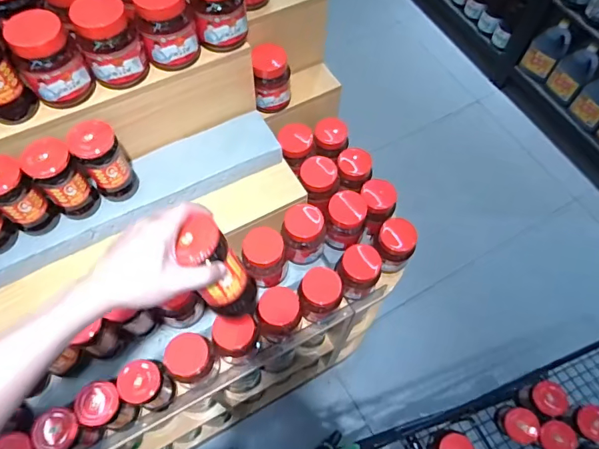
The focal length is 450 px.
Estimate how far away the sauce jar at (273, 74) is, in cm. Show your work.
Edges: (268, 43), (274, 113)
True size ≈ 13.9 cm
Apparent size = √((274 − 268)² + (113 − 43)²) = 70 px
Depth = focal length × true size ÷ apparent size = 450 × 13.9 ÷ 70 = 89.4 cm
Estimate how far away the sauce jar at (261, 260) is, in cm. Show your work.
Edges: (263, 225), (263, 287)
True size ≈ 11.7 cm
Apparent size = 287 − 225 = 62 px
Depth = focal length × true size ÷ apparent size = 450 × 11.7 ÷ 62 = 84.9 cm
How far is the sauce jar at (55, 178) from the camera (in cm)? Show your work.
Edges: (31, 143), (95, 212)
True size ≈ 14.8 cm
Apparent size = √((95 − 31)² + (212 − 143)²) = 94 px
Depth = focal length × true size ÷ apparent size = 450 × 14.8 ÷ 94 = 70.9 cm
